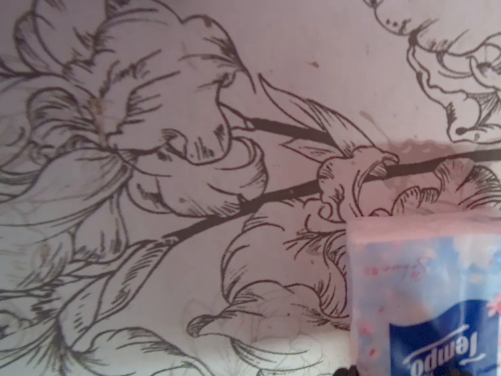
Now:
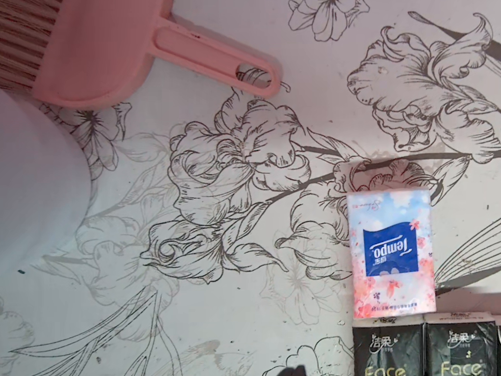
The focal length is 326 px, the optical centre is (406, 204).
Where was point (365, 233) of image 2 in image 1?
[394, 332]
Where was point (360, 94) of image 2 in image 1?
[383, 8]
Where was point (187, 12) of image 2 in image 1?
out of view
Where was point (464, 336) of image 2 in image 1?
out of view
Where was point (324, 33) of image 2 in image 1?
out of view
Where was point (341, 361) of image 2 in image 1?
out of view
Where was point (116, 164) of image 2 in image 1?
out of view
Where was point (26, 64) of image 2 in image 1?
out of view
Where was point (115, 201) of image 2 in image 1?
out of view
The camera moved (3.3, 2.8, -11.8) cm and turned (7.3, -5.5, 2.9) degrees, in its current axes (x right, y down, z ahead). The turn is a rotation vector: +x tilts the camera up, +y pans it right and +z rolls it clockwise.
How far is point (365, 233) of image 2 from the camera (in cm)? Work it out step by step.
Match in image 1: (394, 332)
Lens distortion: small, but non-square pixels can throw off triangulation
Depth ~ 20.1 cm
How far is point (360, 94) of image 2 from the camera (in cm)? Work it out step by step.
Match in image 1: (383, 8)
Lens distortion: small, but non-square pixels can throw off triangulation
Depth ~ 22.6 cm
